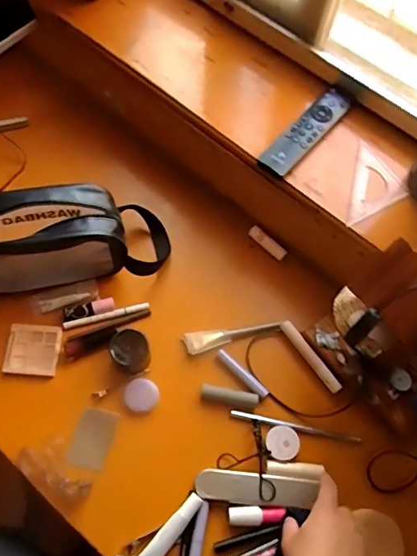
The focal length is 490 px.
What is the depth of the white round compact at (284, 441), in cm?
63.1
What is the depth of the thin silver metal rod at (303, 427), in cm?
64.5
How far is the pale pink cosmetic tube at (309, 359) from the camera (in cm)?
67.5
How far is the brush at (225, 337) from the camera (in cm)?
69.5
